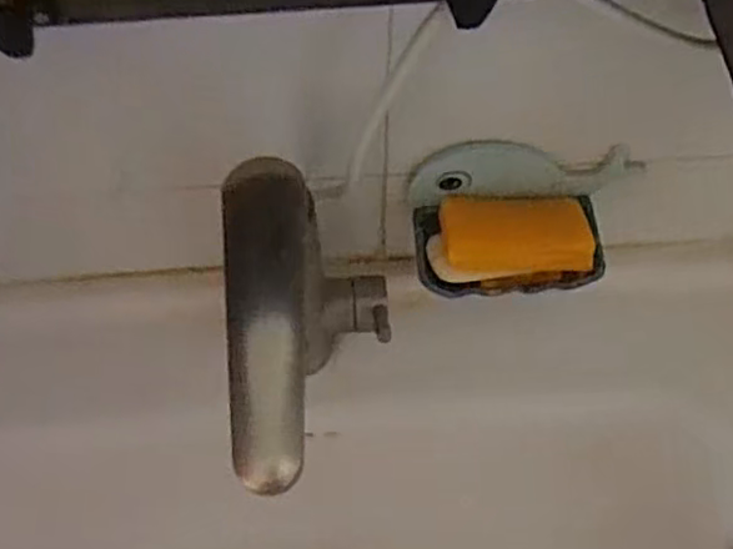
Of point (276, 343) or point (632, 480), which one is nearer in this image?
point (276, 343)

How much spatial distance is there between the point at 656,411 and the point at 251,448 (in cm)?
40.3

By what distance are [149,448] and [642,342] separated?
0.42 metres

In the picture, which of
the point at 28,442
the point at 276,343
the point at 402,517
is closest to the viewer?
the point at 276,343

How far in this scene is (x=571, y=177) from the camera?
1.849 feet

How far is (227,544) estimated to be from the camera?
67.8 centimetres

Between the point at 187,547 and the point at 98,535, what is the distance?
7.4cm

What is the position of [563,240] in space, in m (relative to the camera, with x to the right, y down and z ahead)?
(0.135, -0.023, 0.554)

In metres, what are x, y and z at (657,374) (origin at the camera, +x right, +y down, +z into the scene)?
(0.238, 0.082, 0.667)

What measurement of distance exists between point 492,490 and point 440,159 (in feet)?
1.01

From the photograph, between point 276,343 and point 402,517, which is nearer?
point 276,343

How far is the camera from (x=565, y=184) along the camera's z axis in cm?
56.5

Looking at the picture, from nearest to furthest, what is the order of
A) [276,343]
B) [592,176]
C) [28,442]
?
[276,343] < [592,176] < [28,442]

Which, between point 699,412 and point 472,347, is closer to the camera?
point 699,412

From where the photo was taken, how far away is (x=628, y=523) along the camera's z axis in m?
0.66

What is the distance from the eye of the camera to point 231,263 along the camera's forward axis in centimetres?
42.2

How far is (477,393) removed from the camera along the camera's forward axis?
0.71m

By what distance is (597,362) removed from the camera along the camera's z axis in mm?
686

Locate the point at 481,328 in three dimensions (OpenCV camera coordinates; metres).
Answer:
(0.101, 0.048, 0.714)

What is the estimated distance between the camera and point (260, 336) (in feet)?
1.36

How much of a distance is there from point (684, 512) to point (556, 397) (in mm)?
132

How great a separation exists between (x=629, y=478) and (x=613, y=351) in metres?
0.10

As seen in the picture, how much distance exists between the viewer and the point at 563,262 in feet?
1.82
